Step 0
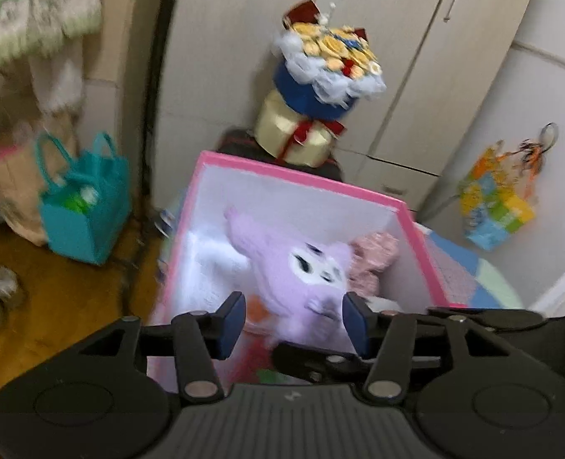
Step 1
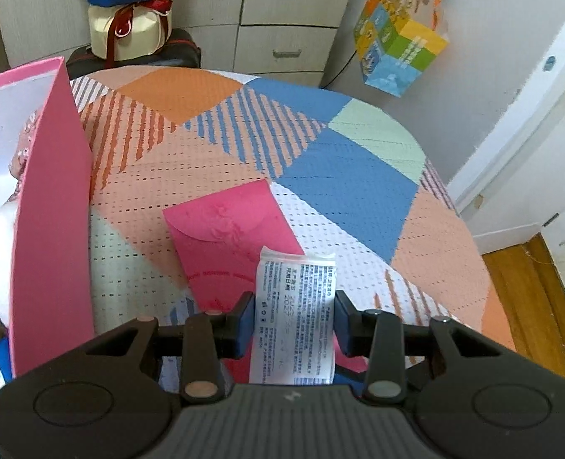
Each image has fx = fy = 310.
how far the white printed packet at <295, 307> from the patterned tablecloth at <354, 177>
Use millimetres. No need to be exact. approximately 197 millimeters
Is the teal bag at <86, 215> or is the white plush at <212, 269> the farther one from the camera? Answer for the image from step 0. the teal bag
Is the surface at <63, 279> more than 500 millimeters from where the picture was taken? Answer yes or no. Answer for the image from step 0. yes
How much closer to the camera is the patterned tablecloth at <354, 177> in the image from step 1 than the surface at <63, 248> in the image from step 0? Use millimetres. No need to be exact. 423 millimeters
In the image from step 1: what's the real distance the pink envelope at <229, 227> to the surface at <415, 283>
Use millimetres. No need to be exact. approximately 165 millimeters
